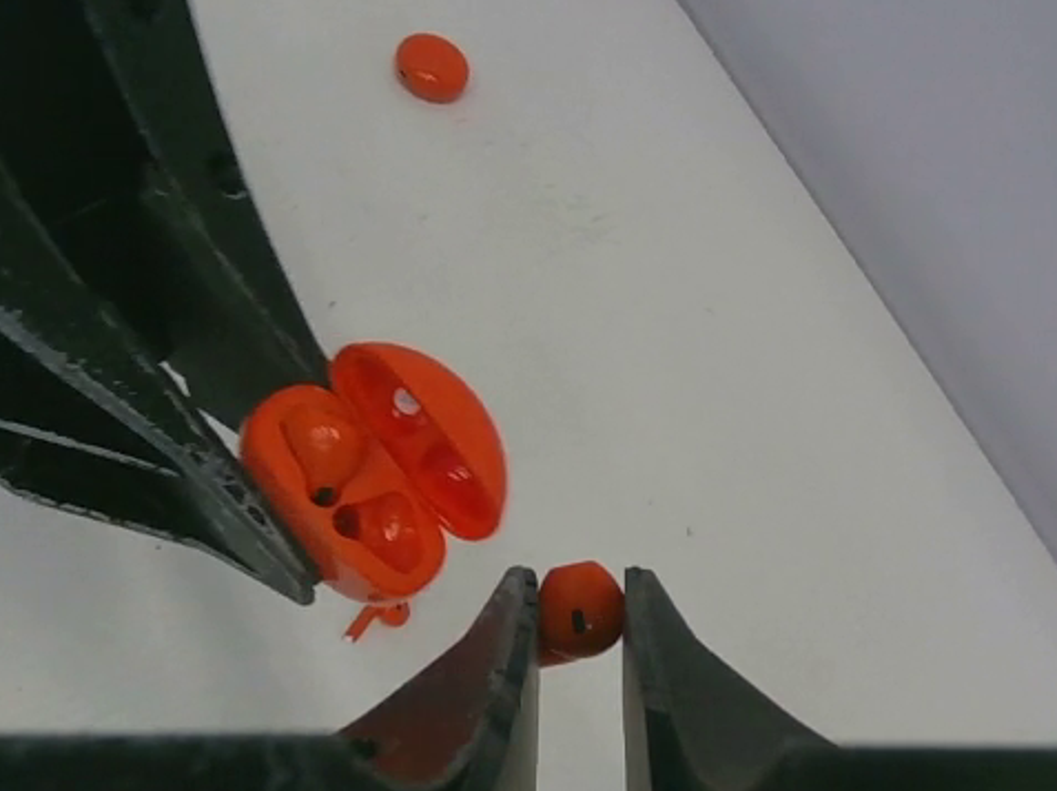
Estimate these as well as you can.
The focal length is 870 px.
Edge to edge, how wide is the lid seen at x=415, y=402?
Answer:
21 millimeters
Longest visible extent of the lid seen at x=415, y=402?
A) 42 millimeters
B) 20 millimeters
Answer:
A
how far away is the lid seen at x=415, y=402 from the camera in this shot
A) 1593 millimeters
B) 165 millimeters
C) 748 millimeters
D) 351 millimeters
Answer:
B
